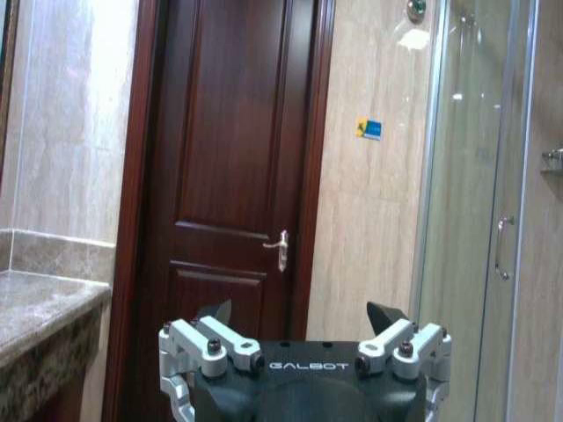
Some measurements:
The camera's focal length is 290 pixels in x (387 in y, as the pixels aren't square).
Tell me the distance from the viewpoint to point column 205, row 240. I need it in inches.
52.2 in
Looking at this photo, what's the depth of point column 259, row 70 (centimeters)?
138.8 cm
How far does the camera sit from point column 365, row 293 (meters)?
1.348 m
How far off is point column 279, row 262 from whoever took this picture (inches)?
54.3 in
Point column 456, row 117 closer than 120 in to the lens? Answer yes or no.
yes
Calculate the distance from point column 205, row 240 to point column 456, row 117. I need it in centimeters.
128.5 cm
